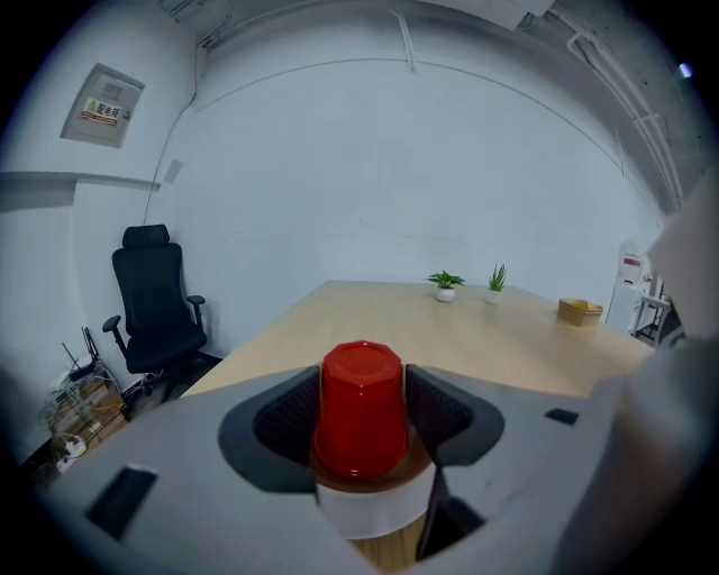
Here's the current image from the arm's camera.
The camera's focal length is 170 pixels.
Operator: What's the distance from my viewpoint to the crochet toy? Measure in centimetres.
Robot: Not found.
Operator: Please tell me the depth of pixel (483,207) as seen from the camera. Measure in centimetres.
Robot: 70.5
Operator: What's the distance from my viewpoint to the red upturned plastic cup? Measure in centimetres.
Robot: 9.5
